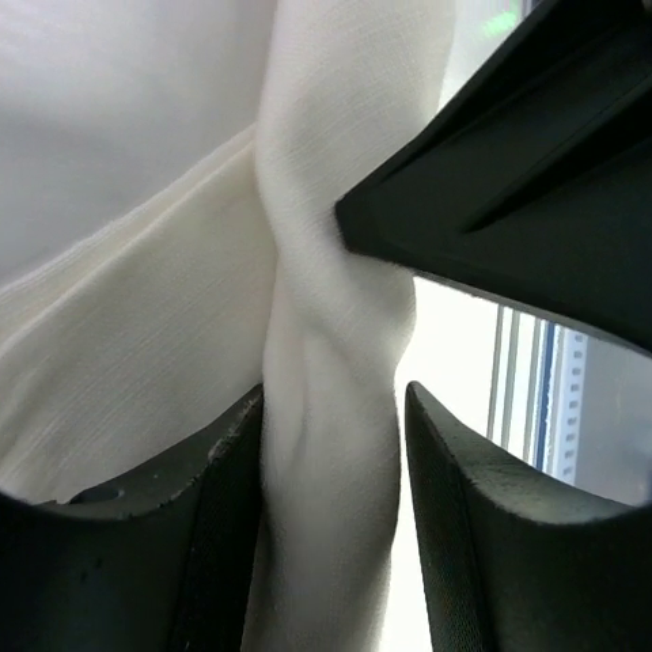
Relative to my fingers, the cloth located at 48,383 is on my left.
Measured from the camera, the cloth located at 48,383 is 10.9 cm away.
